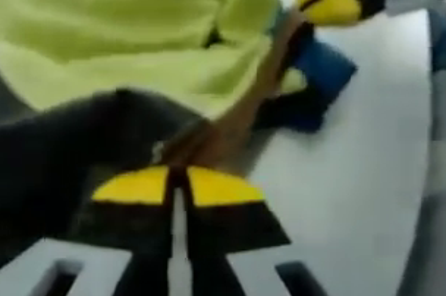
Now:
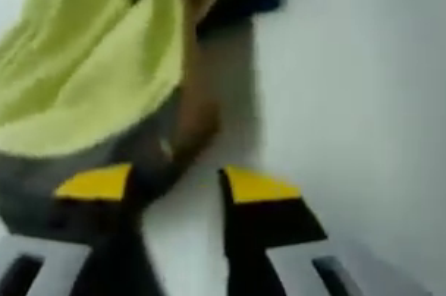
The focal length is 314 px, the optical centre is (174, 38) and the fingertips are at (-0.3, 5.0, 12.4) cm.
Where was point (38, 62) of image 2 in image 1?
[84, 11]
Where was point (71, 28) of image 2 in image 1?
[137, 12]
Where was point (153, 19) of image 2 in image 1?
[220, 76]
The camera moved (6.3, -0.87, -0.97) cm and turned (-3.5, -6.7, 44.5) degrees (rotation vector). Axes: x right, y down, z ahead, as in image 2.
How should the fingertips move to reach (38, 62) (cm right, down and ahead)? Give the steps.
Match in image 1: (84, 11)
Lens distortion: too large to triangulate
Estimated depth ≈ 21.4 cm
Right of the camera ≈ -9.9 cm
Down from the camera ≈ 1.7 cm
Offset = (right, down, depth) − fingertips = (-9.9, 1.7, 21.4) − (-0.3, 5.0, 12.4) = (-9.6, -3.3, 9.0) cm
Would closing now pinch that exact spot? no
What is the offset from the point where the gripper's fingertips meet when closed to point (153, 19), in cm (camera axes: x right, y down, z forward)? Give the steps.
Match in image 1: (220, 76)
Lens distortion: small
Without the rotation = (220, 76) rotated by (3.5, 6.7, -44.5) degrees = (261, 1)
Shift in x = 261 − 153 = 108 px
Pixels from centre = 261 − 174 = 87 px
Depth = (focal length × move right − pixels from centre × move ahead) ÷ shift = (314 × 6.3 − 87 × (-0.97)) ÷ 108 = (1978.2 − (-84.39)) ÷ 108 = 2062.59 ÷ 108 = 19.1 cm
Right of the camera = (x − centre x) × depth ÷ focal length = (153 − 174) × 19.1 ÷ 314 = -1.3 cm
Down from the camera = (y − centre y) × depth ÷ focal length = (19 − 38) × 19.1 ÷ 314 = -1.2 cm
Offset = (right, down, depth) − fingertips = (-1.3, -1.2, 19.1) − (-0.3, 5.0, 12.4) = (-1.0, -6.2, 6.7) cm
Would closing now pinch that exact spot? no
